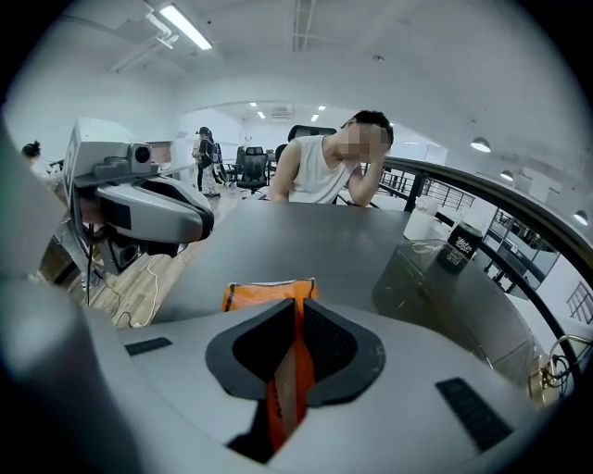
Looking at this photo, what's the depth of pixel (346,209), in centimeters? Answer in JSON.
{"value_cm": 52.0}
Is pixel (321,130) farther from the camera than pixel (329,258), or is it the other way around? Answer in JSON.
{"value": "pixel (321,130)"}
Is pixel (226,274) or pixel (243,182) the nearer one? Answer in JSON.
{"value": "pixel (226,274)"}
